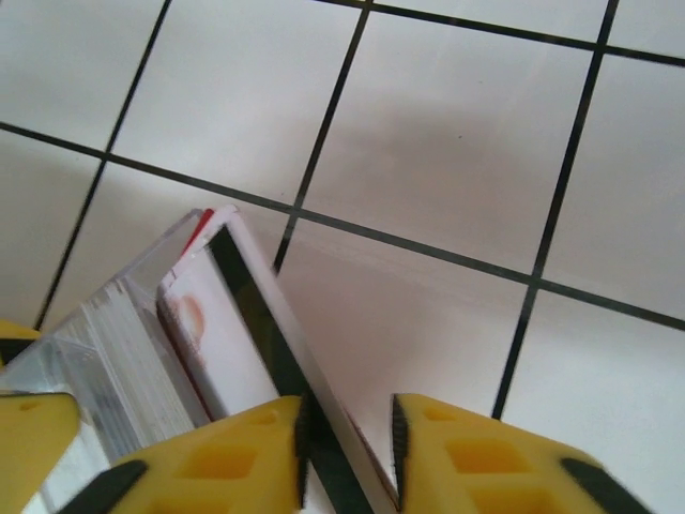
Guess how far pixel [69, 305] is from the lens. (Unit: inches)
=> Estimated at 7.6 inches.
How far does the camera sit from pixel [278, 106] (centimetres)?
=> About 19.0 centimetres from the camera.
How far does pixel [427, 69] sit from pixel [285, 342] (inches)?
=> Straight line: 5.5 inches.
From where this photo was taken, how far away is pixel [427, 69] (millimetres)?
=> It's 181 millimetres away.
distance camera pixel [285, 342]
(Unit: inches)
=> Its depth is about 3.9 inches.
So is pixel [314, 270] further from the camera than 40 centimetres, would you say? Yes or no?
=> no
